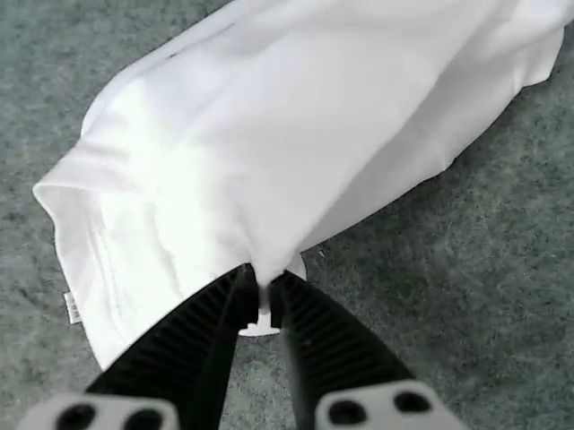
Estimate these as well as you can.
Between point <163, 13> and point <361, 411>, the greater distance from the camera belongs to point <163, 13>.
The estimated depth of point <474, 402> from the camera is 8.3 in.
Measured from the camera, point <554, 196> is 7.7 in away.
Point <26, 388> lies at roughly 8.4 in from the camera.
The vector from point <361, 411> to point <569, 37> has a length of 7.9 in.
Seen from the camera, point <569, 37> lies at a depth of 7.3 in.
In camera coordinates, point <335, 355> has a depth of 3.6 in.
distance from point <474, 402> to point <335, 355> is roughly 6.4 in
